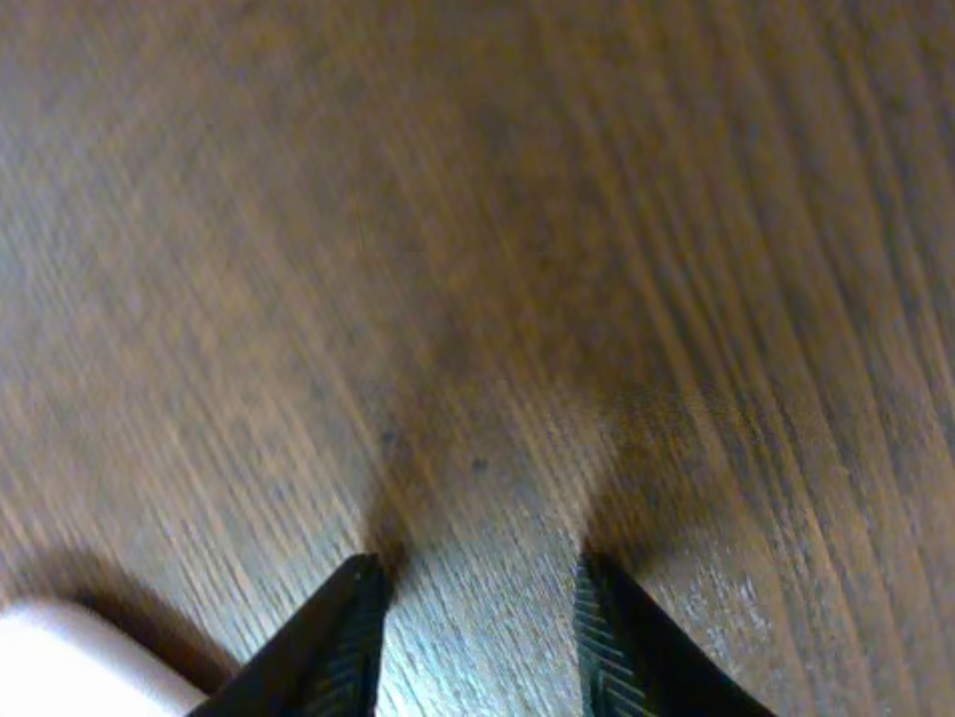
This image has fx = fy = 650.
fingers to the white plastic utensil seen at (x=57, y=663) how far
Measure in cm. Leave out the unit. 6.7
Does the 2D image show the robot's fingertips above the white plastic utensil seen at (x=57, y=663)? yes
